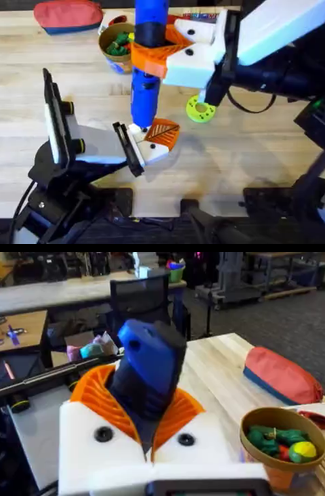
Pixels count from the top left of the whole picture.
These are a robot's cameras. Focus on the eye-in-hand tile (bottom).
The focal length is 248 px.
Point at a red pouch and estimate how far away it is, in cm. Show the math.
Pixel: (281, 377)
Edges: (247, 355), (318, 401)
Size in pixels = √((318 − 247)² + (401 − 355)²) = 85 px
Real size ≈ 22.8 cm
Depth = focal length × real size ÷ size in pixels = 248 × 22.8 ÷ 85 = 66.5 cm
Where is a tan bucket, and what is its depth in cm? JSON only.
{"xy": [281, 445], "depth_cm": 46.5}
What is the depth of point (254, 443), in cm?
45.4
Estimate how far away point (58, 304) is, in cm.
206.7
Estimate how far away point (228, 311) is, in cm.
378.4
